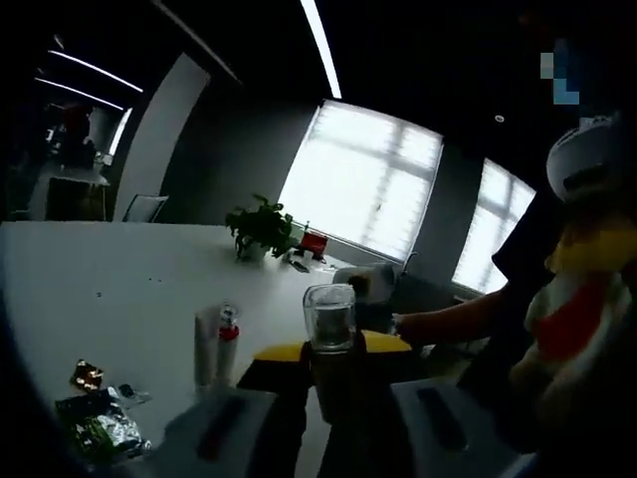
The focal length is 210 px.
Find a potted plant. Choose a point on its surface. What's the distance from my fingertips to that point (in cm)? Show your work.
Where the fingertips would meet: pixel (318, 319), depth ≈ 12.4 cm
Potted plant: pixel (262, 229), depth ≈ 103.4 cm
Ahead = object depth − fingertip depth = 103.4 − 12.4 = 91.0 cm
Right of the fingertips ≈ -30.3 cm
Down from the fingertips ≈ -9.4 cm
Total distance = √(ahead² + right² + down²) = √(91.0² + (-30.3)² + (-9.4)²) = 96.4 cm
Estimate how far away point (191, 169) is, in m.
2.80
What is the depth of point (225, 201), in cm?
277.0
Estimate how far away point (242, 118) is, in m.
2.68
